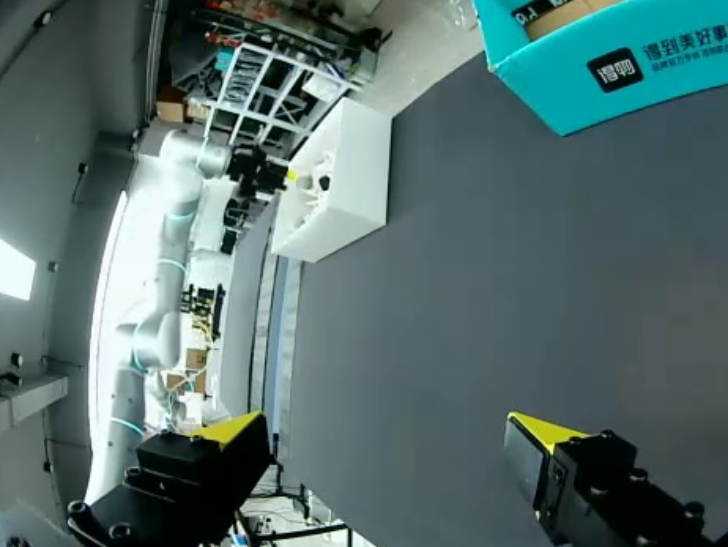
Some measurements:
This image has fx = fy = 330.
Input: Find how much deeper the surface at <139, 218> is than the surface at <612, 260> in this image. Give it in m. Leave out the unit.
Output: 3.710
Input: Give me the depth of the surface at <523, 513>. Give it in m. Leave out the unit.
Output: 0.293
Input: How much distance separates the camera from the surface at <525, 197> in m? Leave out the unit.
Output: 0.409
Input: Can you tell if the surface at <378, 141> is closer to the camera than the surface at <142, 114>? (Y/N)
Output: Y
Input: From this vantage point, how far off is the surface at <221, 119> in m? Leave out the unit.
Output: 4.268
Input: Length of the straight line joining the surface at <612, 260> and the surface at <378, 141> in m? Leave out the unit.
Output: 0.585
